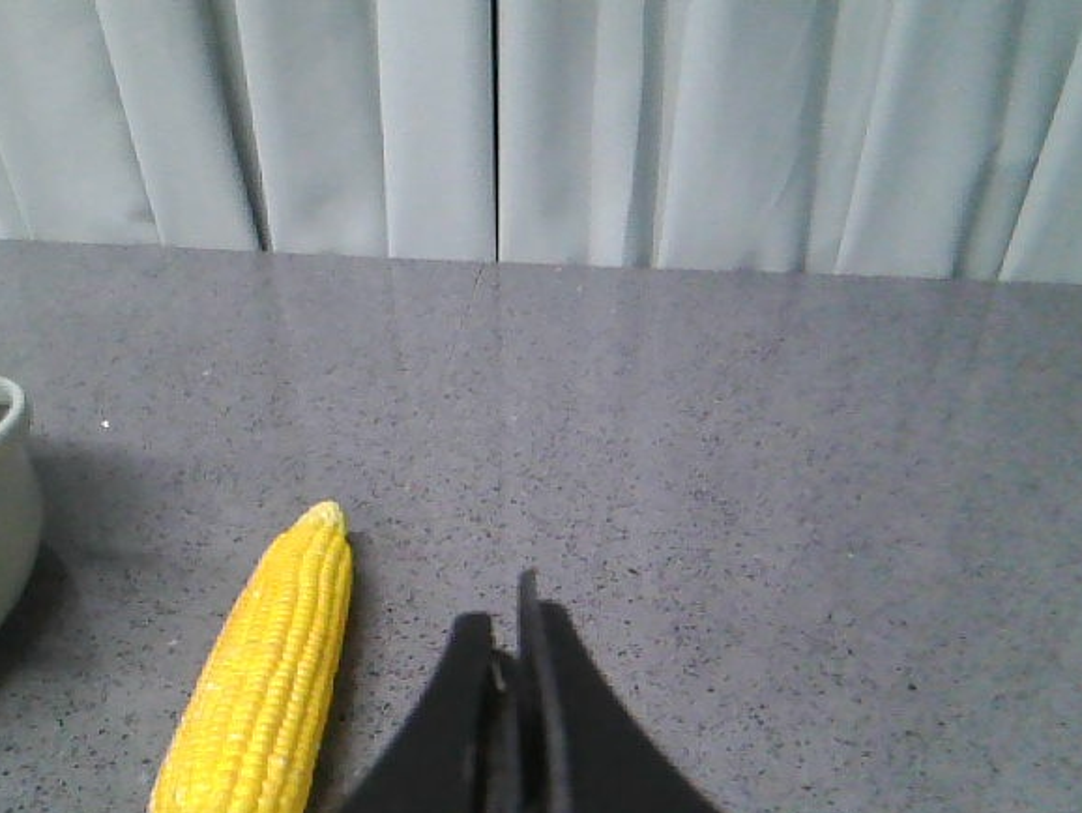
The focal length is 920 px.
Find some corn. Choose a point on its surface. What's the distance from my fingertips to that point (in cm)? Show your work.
Where the fingertips would meet: pixel (519, 681), depth ≈ 11.7 cm
Corn: pixel (257, 703), depth ≈ 32.4 cm
Ahead = object depth - fingertip depth = 32.4 - 11.7 = 20.7 cm
Right of the fingertips ≈ -8.6 cm
Down from the fingertips ≈ 6.4 cm
Total distance = √(ahead² + right² + down²) = √(20.7² + (-8.6)² + 6.4²) = 23.3 cm
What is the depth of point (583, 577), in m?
0.44
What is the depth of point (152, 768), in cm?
35.7
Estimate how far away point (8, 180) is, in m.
0.76
